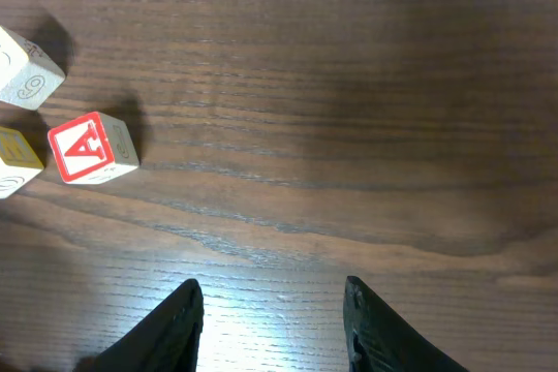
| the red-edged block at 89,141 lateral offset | Left by 9.1 centimeters. |
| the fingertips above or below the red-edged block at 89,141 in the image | Below. |
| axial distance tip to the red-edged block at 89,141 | 9.2 centimeters. |
